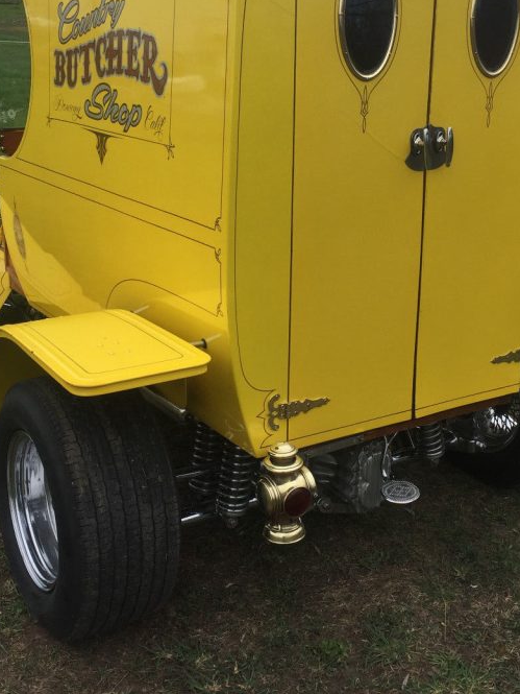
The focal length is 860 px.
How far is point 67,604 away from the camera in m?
2.64

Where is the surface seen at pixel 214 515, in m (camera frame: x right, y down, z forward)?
(-0.16, 0.56, 2.94)

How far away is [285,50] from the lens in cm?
225

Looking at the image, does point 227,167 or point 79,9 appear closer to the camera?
point 227,167

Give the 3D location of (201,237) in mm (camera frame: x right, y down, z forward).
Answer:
(-169, -316, 2465)

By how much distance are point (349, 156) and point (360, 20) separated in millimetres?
377

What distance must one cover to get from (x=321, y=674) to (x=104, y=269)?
1.57m

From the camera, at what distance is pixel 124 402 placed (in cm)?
267

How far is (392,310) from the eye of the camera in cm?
273

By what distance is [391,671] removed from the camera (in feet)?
9.09

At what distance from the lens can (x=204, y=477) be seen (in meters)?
3.04

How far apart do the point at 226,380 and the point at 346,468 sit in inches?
27.9

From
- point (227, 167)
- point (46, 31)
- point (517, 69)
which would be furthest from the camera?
point (46, 31)

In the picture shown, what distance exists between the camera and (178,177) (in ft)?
8.31

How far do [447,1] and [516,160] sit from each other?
583mm

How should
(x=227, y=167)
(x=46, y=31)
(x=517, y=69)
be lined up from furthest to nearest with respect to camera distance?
(x=46, y=31), (x=517, y=69), (x=227, y=167)

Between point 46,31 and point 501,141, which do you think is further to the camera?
point 46,31

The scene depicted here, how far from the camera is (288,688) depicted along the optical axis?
8.85ft

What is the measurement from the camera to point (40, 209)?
3.64 metres

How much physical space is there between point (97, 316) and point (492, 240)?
133cm

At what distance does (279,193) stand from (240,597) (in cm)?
149

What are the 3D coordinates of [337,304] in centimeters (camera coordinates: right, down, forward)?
(23, -13, 261)

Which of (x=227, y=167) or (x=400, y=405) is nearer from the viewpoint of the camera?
(x=227, y=167)
